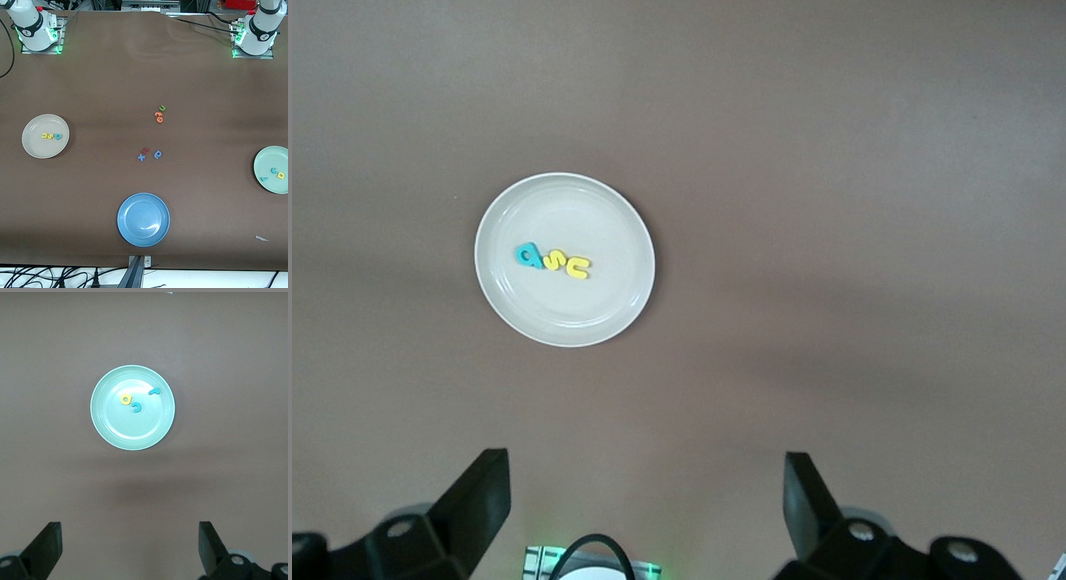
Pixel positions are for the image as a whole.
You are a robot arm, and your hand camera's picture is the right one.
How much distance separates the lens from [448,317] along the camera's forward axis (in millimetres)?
562

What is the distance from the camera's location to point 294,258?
53.7 centimetres

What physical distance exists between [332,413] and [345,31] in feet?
1.497

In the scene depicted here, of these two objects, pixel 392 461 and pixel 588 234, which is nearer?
pixel 588 234

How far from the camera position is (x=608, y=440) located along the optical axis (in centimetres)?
61.5

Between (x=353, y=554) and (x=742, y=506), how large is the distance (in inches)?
24.20

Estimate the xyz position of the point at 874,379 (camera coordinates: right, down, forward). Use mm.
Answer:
(243, 110, 589)

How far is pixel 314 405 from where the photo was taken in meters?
0.596

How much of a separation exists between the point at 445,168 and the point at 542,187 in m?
0.112

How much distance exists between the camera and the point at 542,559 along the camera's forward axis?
0.672 metres

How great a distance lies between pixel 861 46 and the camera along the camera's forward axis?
0.478 meters

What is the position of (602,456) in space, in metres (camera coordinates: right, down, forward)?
(-0.106, 0.221, 0.623)

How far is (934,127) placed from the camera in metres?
0.502

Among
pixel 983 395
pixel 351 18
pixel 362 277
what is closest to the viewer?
pixel 351 18

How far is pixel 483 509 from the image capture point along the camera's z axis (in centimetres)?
12.8

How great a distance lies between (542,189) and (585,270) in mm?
99

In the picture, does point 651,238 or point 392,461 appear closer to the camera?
point 651,238
